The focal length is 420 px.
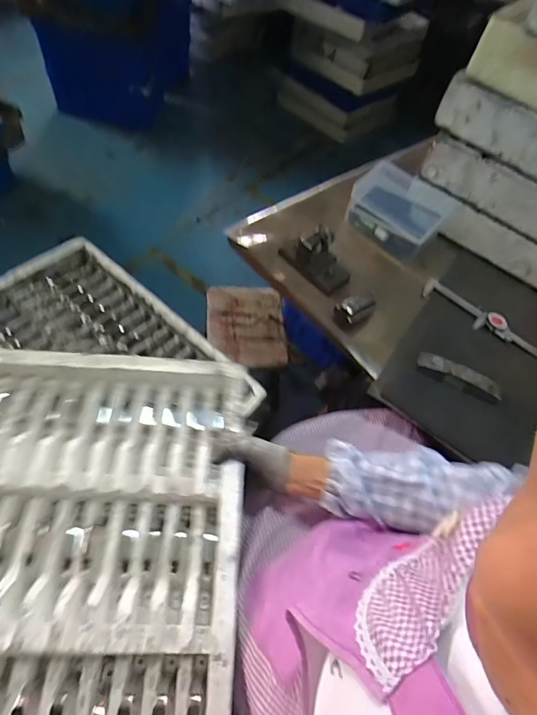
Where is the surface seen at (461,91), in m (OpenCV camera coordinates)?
(0.365, -0.504, 0.799)

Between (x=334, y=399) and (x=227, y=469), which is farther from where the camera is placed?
(x=334, y=399)

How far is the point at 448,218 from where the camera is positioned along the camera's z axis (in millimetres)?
875

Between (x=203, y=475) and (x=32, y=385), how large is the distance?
29.9cm

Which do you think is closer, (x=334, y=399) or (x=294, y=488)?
(x=294, y=488)

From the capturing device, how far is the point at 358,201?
87.9 cm

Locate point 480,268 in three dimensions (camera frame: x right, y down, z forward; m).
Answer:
(0.457, -0.192, 0.906)

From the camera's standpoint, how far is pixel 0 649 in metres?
0.430

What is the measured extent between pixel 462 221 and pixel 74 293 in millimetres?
825

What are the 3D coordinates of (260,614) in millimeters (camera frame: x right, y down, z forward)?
(-9, 289, 473)

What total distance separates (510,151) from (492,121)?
65 millimetres

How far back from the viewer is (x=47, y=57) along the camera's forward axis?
224.1cm

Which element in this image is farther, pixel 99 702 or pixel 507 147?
pixel 507 147

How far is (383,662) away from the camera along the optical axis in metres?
0.236

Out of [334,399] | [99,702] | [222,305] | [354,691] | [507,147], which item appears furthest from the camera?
[222,305]

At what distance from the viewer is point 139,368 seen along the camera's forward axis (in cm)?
63.3

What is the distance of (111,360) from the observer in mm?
629

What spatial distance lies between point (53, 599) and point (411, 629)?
433mm

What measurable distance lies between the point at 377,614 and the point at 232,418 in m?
0.359

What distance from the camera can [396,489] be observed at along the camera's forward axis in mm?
485

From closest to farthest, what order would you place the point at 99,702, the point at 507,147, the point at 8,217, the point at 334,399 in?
the point at 99,702 < the point at 507,147 < the point at 334,399 < the point at 8,217

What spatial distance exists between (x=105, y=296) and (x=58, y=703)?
2.385ft

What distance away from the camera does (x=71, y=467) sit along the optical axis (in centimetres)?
54.6
